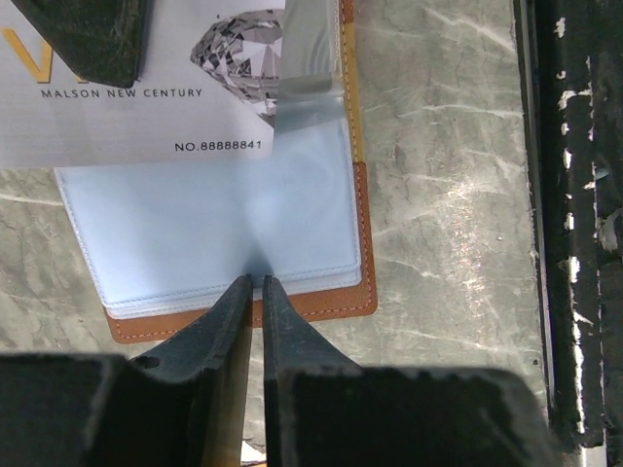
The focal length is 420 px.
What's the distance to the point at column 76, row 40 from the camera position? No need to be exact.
approx. 82mm
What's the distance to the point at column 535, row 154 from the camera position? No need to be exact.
approx. 150mm
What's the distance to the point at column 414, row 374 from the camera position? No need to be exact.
approx. 34mm
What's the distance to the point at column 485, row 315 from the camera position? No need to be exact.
approx. 165mm
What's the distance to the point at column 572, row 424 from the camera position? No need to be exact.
approx. 178mm
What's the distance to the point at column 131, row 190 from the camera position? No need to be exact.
approx. 131mm
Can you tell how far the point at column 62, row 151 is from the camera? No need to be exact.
approx. 101mm
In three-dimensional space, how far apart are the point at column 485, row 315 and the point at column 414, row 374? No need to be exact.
approx. 145mm
